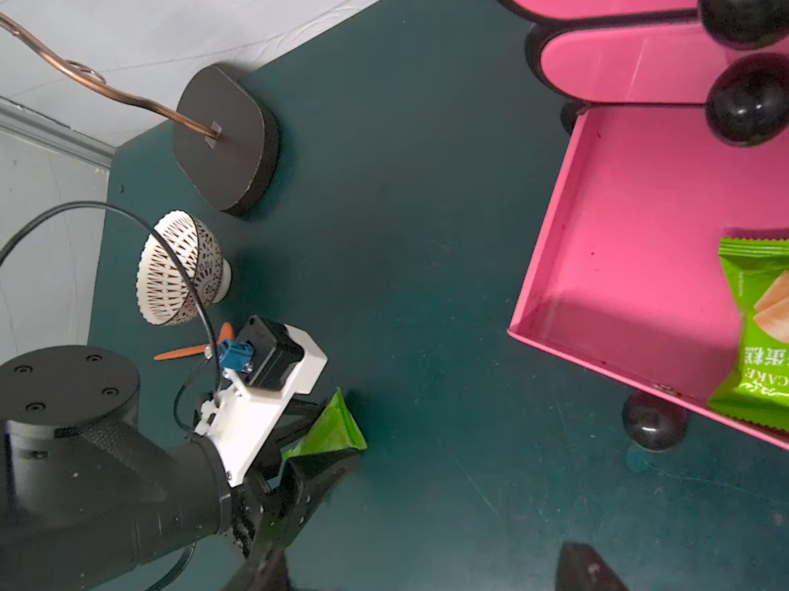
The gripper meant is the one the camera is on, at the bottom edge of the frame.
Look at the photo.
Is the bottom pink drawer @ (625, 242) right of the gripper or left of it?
Right for the bottom pink drawer @ (625, 242).
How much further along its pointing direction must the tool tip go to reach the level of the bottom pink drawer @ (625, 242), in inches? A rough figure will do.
Around 8 inches forward.
